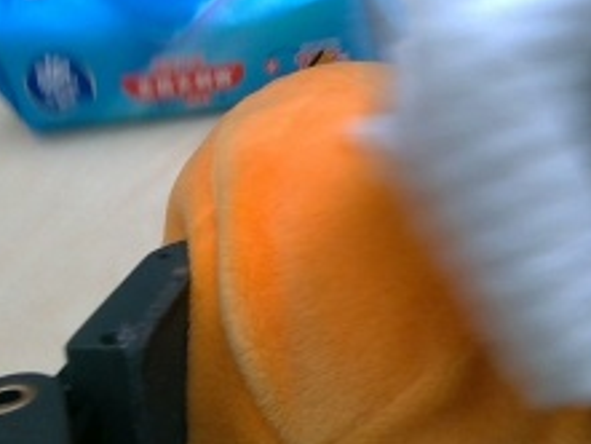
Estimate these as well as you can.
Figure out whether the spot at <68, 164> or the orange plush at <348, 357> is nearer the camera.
The orange plush at <348, 357> is nearer the lens.
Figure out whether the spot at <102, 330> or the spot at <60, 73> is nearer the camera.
The spot at <102, 330> is nearer the lens.
